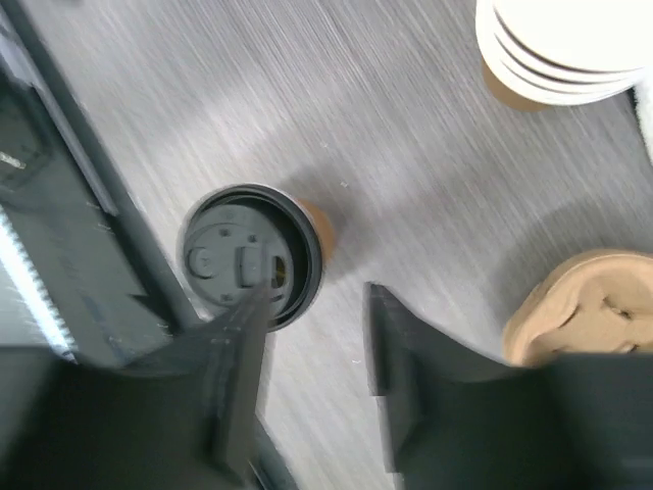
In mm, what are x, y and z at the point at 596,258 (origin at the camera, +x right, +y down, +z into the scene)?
(149, 8, 219)

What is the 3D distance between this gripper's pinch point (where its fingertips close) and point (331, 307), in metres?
0.18

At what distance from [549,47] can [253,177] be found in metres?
0.23

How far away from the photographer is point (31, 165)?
0.38 m

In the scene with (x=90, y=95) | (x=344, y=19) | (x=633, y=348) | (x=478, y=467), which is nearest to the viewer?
(x=478, y=467)

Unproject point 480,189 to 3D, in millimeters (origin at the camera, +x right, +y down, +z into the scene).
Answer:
(110, -40, 288)

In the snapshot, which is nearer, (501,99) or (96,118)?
(501,99)

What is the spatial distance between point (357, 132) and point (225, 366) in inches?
10.05

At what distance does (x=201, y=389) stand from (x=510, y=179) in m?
0.28

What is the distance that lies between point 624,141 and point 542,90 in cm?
13.0

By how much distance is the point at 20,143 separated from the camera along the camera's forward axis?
37.3 cm

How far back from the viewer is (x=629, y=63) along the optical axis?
137mm

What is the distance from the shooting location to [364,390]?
33.1 centimetres

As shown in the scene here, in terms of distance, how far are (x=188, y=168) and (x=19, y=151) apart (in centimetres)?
17.7

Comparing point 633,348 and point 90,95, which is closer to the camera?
point 633,348

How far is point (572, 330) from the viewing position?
0.26 meters

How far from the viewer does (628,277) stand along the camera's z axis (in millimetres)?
220

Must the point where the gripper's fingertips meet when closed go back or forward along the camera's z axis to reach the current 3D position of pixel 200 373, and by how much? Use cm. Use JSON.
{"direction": "back", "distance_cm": 8.5}

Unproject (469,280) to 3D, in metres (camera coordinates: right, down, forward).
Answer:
(0.106, 0.027, 0.298)

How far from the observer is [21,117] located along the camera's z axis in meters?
0.37

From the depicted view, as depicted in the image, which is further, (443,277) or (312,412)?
(312,412)

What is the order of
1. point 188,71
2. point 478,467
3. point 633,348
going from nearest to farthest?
point 478,467 < point 633,348 < point 188,71

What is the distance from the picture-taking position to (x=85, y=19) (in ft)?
1.14

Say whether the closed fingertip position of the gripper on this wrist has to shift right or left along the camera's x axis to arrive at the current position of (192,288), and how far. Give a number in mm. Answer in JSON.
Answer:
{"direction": "left", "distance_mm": 77}

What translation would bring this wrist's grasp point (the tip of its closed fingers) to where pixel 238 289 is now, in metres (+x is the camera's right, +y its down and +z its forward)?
(-0.048, 0.007, 0.075)

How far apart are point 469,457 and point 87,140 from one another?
0.42 m

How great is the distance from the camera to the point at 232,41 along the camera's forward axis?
12.45 inches
